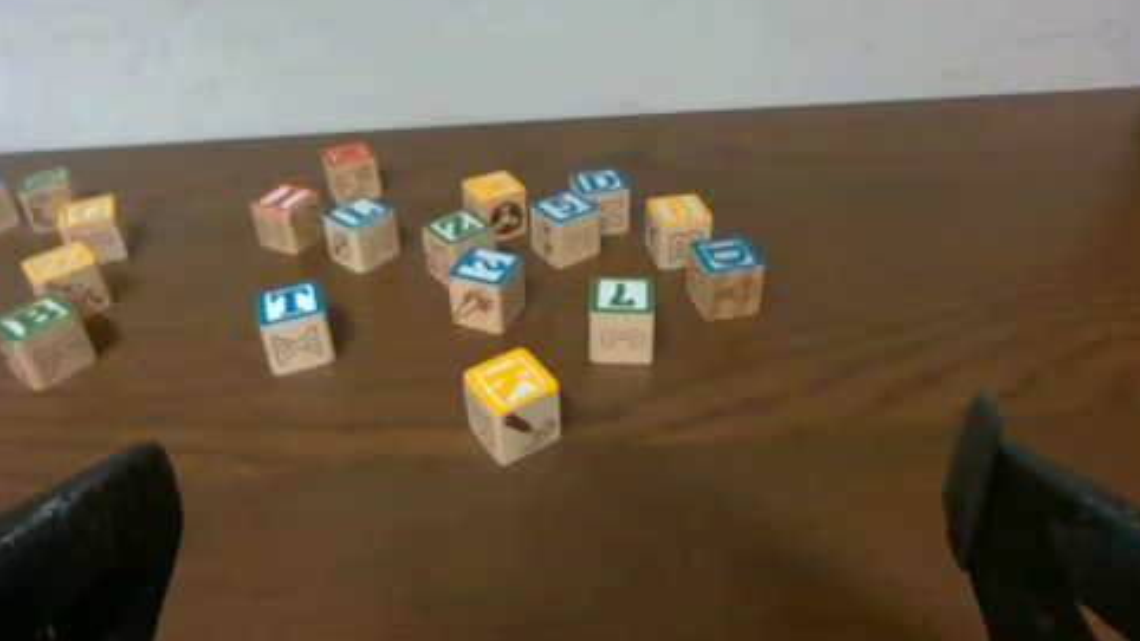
**Question:** Tell me how wide the yellow cube at [512, 400] is. (Unit: cm)
**Answer:** Around 4.1 cm, I'd say.

**Question:** From this vantage point, how far off is the yellow cube at [512, 400]? (Unit: cm)
**Answer:** The yellow cube at [512, 400] sits about 30.4 cm away.

